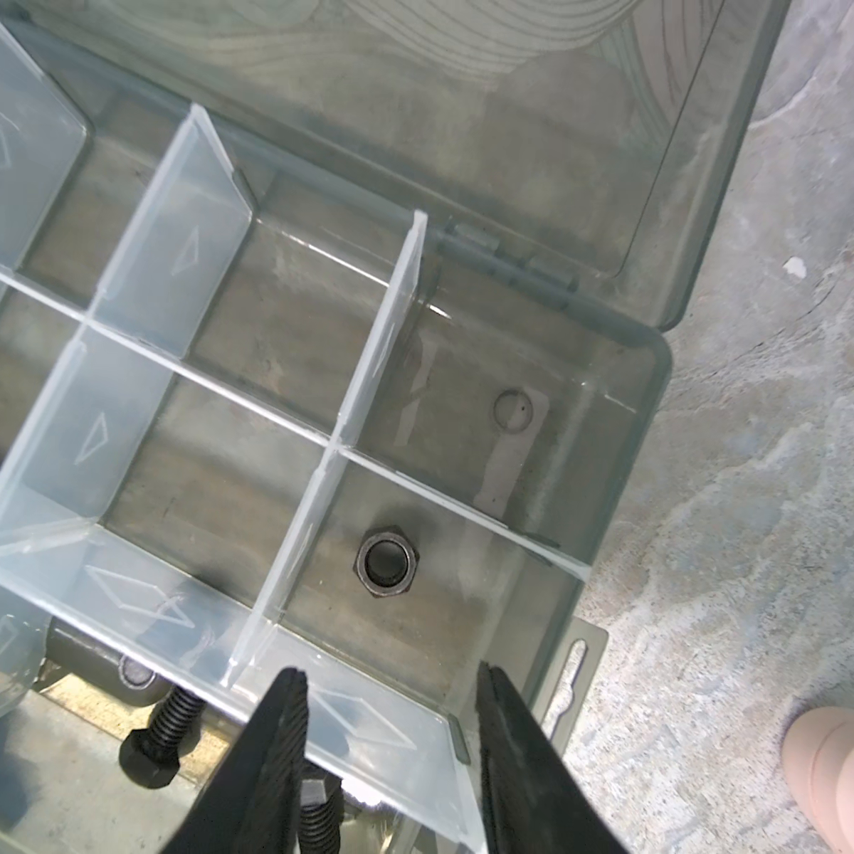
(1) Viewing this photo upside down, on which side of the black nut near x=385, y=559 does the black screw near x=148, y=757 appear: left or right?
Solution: right
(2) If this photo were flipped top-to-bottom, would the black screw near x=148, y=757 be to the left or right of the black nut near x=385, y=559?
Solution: left
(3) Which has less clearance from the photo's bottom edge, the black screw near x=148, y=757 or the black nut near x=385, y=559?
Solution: the black screw
